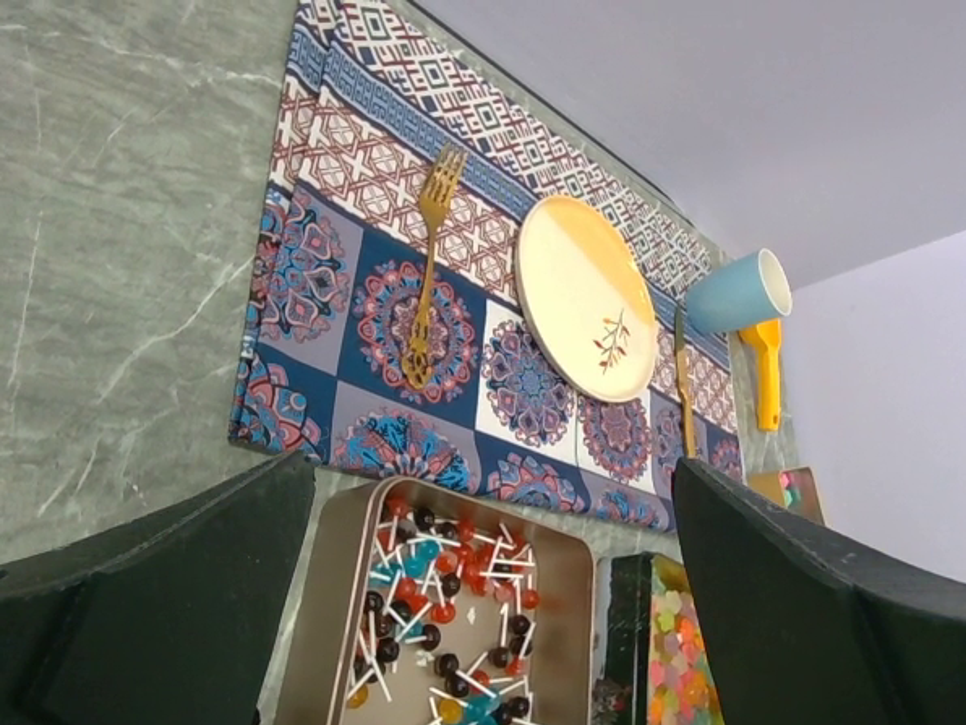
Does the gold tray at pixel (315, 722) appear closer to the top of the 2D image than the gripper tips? no
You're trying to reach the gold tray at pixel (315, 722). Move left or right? left
